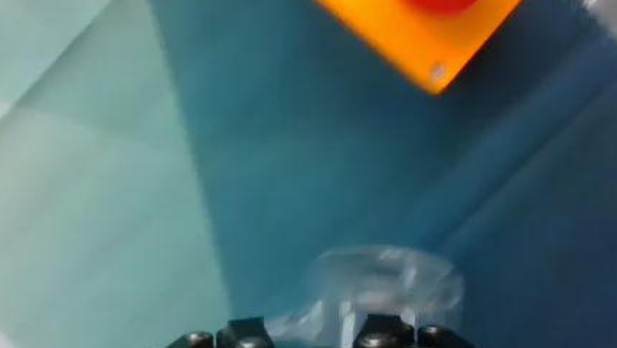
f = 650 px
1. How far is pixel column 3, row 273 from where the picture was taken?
Somewhere near 32.3 centimetres.
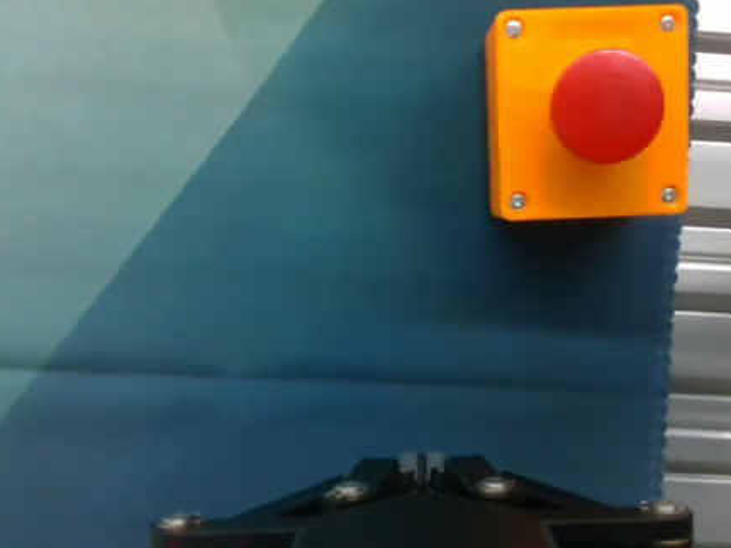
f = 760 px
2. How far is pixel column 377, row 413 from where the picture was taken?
Somewhere near 36.1 centimetres.
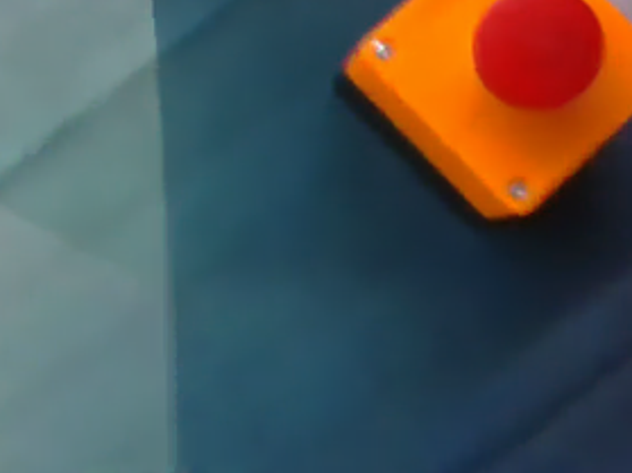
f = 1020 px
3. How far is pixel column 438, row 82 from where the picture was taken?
Somewhere near 34.7 centimetres.
